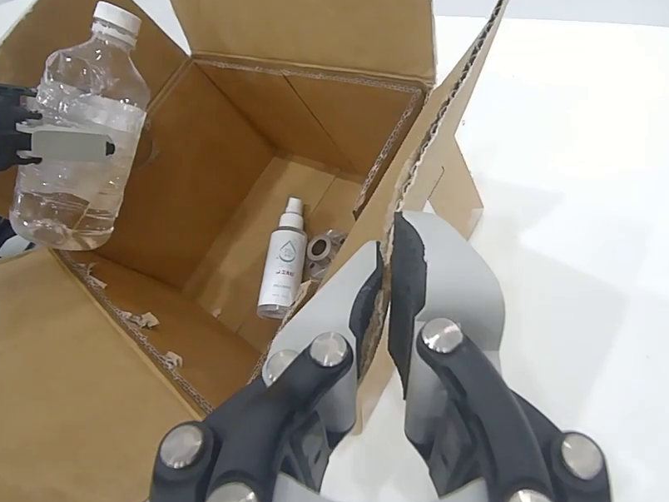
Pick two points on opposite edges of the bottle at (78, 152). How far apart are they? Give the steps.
Actual span ≈ 18.6 cm
Endpoints: (54, 247), (116, 7)
Span in the image = √((116 - 54)² + (247 - 7)²) = 248 px
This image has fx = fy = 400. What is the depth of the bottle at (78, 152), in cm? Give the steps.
Distance = focal length · actual span / span in the image = 400 · 18.6 / 248 = 30.0 cm
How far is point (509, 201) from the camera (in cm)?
37.5
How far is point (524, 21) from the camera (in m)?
0.453
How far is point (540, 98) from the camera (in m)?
0.404
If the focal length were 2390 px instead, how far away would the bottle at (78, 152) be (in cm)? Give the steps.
Distance = focal length · actual span / span in the image = 2390 · 18.6 / 248 = 179.2 cm
